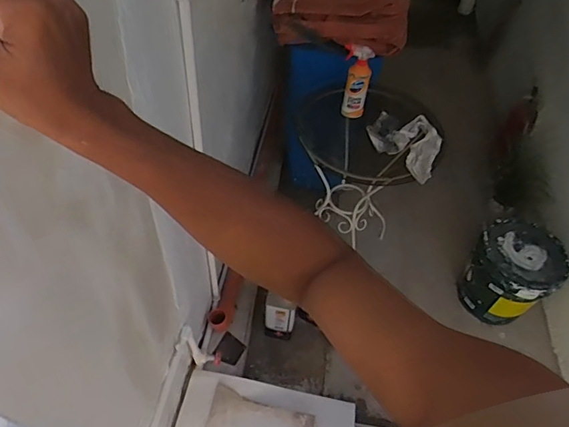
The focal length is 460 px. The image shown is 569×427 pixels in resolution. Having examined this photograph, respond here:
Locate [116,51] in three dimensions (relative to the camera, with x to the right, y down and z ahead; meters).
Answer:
(-0.234, -0.226, 0.641)

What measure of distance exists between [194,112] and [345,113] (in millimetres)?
697

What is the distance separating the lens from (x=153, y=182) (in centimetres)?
36.8

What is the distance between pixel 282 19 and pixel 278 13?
0.028m

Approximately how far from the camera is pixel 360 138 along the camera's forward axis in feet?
5.565

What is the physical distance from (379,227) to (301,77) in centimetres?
71.9

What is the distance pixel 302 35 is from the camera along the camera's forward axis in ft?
5.086

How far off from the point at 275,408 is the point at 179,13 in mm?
1174

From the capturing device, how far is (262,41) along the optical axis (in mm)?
1683

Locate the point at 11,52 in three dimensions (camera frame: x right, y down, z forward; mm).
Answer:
(-164, -97, 277)

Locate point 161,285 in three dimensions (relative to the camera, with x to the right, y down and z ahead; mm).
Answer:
(-280, 166, 1050)

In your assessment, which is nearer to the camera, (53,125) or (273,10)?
(53,125)

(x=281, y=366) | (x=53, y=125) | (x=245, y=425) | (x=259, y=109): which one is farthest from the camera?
(x=259, y=109)

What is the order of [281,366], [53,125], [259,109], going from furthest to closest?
[259,109] > [281,366] > [53,125]

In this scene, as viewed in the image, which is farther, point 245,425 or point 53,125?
point 245,425

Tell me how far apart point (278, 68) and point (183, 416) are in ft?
4.050

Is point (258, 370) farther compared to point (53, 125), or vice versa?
point (258, 370)

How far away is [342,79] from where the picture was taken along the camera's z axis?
4.875ft

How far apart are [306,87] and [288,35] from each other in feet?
0.604

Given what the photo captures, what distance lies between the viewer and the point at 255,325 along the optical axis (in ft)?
5.214

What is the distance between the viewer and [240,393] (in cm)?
147.1

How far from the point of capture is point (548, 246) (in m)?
1.632

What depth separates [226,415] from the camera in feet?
4.713
